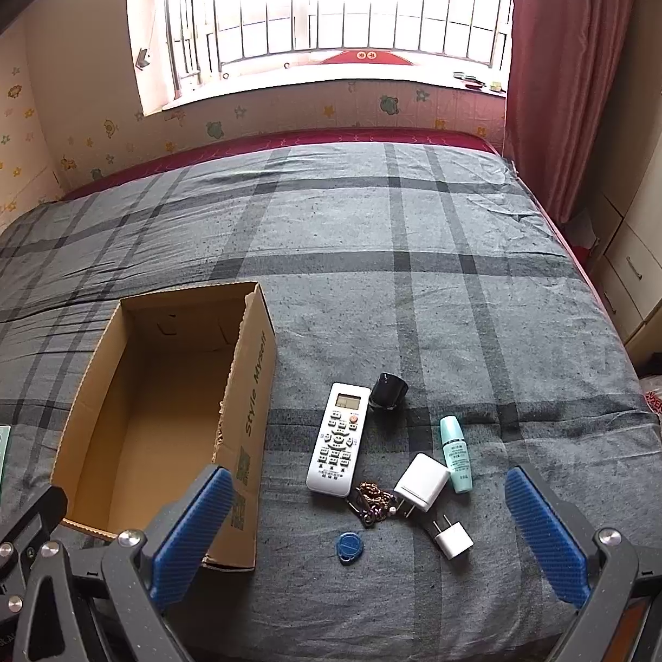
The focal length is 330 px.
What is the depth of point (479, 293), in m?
0.505
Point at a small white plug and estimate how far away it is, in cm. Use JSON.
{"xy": [454, 538], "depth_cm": 29.3}
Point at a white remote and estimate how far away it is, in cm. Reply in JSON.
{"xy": [338, 439], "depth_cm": 35.7}
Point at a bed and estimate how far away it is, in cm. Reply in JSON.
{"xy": [405, 222], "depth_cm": 60.8}
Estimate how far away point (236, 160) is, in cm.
76.7
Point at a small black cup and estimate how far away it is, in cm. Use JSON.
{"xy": [389, 391], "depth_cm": 37.4}
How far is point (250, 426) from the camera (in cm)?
31.7
